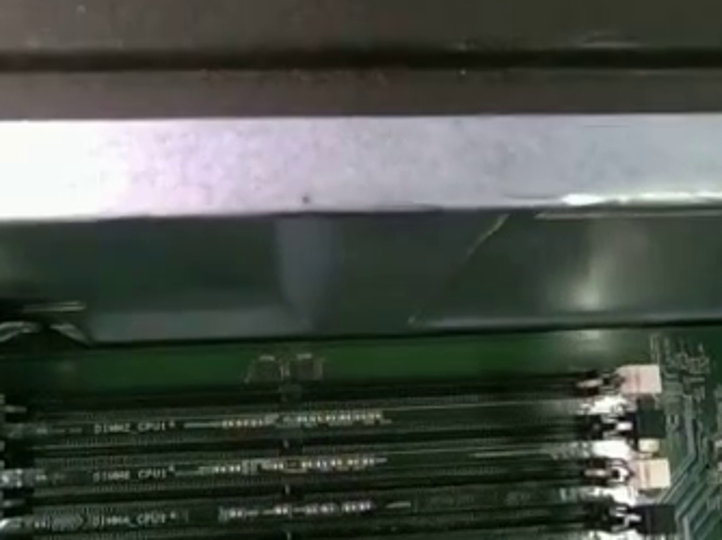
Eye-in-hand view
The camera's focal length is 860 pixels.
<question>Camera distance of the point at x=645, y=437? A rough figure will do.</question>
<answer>19 cm</answer>
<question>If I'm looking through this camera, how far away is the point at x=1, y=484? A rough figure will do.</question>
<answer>18 cm</answer>
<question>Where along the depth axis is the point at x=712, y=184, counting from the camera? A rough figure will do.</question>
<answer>6 cm</answer>
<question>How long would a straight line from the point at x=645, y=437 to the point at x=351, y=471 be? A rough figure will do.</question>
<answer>7 cm</answer>
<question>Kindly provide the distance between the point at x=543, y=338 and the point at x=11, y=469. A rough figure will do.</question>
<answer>12 cm</answer>
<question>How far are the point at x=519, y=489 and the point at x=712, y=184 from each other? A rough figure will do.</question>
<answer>15 cm</answer>
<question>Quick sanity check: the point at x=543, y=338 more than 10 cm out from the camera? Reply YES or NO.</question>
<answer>YES</answer>
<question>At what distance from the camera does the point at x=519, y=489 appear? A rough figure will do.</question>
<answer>20 cm</answer>
